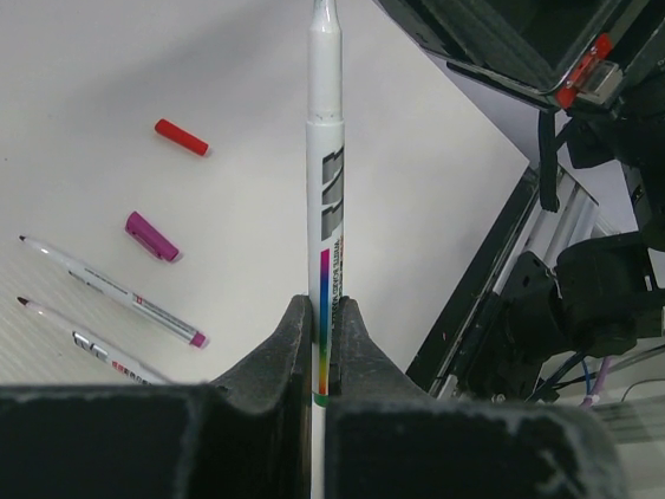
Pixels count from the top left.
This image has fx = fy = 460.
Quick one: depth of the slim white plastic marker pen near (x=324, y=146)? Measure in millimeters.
114

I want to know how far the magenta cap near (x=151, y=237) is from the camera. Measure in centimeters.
32.9

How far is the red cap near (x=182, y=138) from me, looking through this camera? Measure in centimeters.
37.5

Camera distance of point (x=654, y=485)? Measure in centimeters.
91.4

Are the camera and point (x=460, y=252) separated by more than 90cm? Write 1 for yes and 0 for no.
0

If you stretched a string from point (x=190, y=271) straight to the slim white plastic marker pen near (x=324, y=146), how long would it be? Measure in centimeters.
25.1

